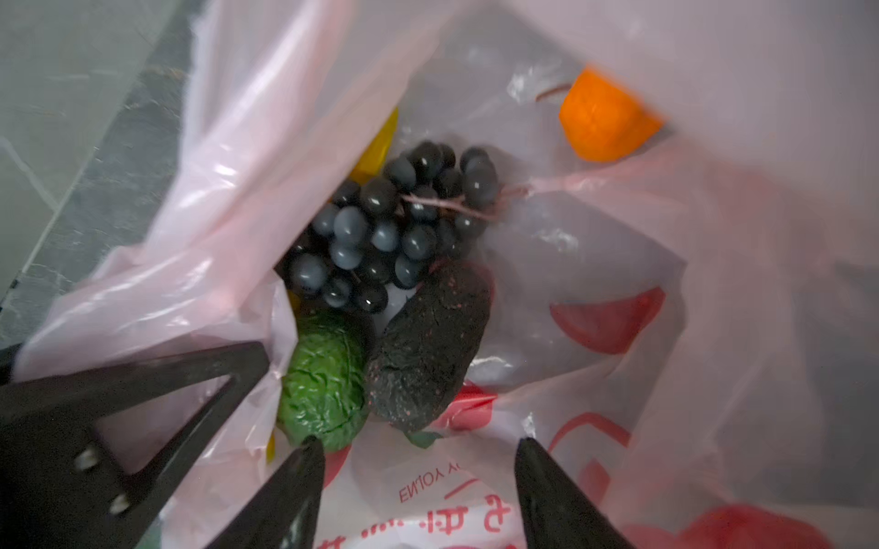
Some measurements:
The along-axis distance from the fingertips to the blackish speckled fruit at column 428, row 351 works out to 5.4 centimetres.
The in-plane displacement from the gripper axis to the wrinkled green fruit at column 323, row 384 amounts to 4.8 centimetres left and 3.0 centimetres down.
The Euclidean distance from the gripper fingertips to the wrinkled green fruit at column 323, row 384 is 8.0 centimetres.
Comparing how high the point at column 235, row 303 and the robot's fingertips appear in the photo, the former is higher.
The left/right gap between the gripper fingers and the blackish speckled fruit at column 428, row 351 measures 0.6 centimetres right.
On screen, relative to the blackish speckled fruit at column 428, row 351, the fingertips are lower.
